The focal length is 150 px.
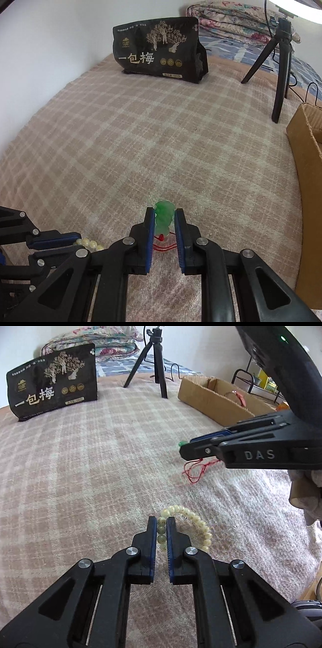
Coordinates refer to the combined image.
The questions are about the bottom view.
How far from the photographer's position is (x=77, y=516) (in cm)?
14.2

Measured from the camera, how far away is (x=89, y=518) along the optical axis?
0.144 metres

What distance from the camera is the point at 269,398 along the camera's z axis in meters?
1.973

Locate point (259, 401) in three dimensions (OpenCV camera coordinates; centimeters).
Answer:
(27.0, -23.0, 30.2)

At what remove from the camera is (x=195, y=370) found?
147.1 centimetres

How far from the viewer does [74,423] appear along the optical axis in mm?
231

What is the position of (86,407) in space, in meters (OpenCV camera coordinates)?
(-0.162, -0.172, 0.271)

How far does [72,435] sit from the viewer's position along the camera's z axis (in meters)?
0.212

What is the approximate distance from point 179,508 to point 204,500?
4.4cm

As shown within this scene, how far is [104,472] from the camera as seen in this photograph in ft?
0.585

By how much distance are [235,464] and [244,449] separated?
14 millimetres

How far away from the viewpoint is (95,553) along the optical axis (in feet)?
0.413

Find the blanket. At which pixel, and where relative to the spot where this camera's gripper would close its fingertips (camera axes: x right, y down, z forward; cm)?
[73,475], offset (-10.9, -4.5, 3.8)

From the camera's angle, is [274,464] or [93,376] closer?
[274,464]

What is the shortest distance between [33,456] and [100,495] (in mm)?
149

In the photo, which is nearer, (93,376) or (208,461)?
(208,461)

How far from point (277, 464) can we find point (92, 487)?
0.176 metres

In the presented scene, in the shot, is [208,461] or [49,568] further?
[208,461]
